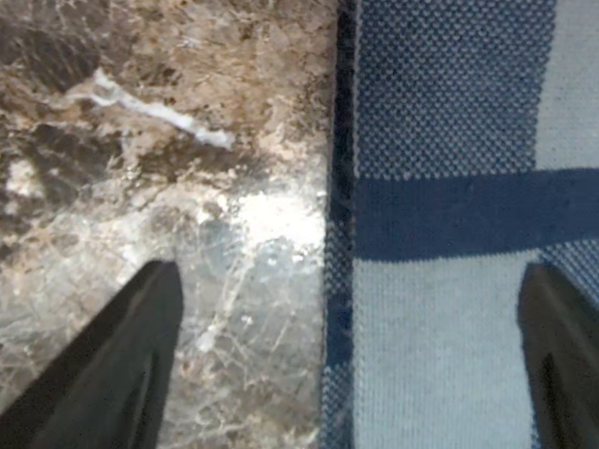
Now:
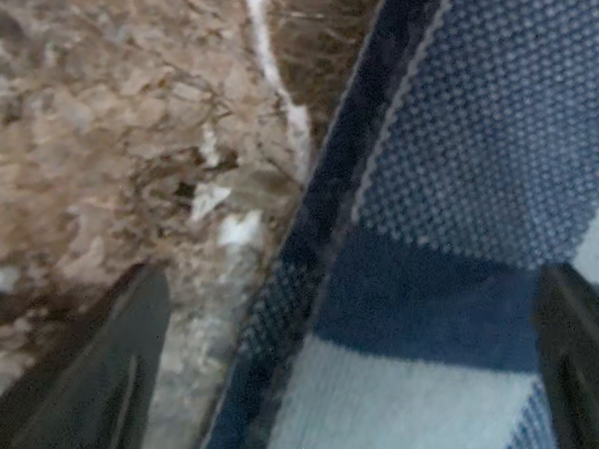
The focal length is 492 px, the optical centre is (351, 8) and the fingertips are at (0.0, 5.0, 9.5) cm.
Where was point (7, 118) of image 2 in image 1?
[243, 36]
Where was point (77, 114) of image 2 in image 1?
[280, 39]
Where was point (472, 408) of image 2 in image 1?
[497, 283]
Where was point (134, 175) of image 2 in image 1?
[306, 84]
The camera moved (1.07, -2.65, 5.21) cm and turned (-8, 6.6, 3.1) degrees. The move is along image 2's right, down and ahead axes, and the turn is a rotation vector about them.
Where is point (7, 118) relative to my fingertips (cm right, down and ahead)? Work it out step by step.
In image 1: (243, 36)
Lens distortion: small
With the camera's turn undone = (243, 36) rotated by (8, -6.6, -3.1) degrees = (181, -25)
Parallax in x = 181 - 7 = 174 px
Pixels from centre = 181 - 351 = -170 px
Depth = (focal length * move right - pixels from centre * move ahead) / parallax = (492 * 1.07 - (-170) * 5.21) / 174 = (526.44 - (-885.7)) / 174 = 1412.14 / 174 = 8.1 cm
Right of the camera = (x - centre x) * depth / focal length = (7 - 351) * 8.1 / 492 = -5.7 cm
Down from the camera = (y - centre y) * depth / focal length = (118 - 8) * 8.1 / 492 = 1.8 cm
From the fingertips = (right, down, depth) - fingertips = (-5.7, 1.8, 8.1) - (0.0, 5.0, 9.5) = (-5.7, -3.2, -1.4) cm
Would closing now pinch that exact spot? no
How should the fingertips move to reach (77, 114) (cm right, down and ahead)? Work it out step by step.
In image 1: (280, 39)
Lens distortion: small
With the camera's turn undone = (280, 39) rotated by (8, -6.6, -3.1) degrees = (221, -24)
Parallax in x = 221 - 77 = 144 px
Pixels from centre = 221 - 351 = -130 px
Depth = (focal length * move right - pixels from centre * move ahead) / parallax = (492 * 1.07 - (-130) * 5.21) / 144 = (526.44 - (-677.3)) / 144 = 1203.74 / 144 = 8.4 cm
Right of the camera = (x - centre x) * depth / focal length = (77 - 351) * 8.4 / 492 = -4.7 cm
Down from the camera = (y - centre y) * depth / focal length = (114 - 8) * 8.4 / 492 = 1.8 cm
From the fingertips = (right, down, depth) - fingertips = (-4.7, 1.8, 8.4) - (0.0, 5.0, 9.5) = (-4.7, -3.2, -1.1) cm
Would closing now pinch that exact spot? no
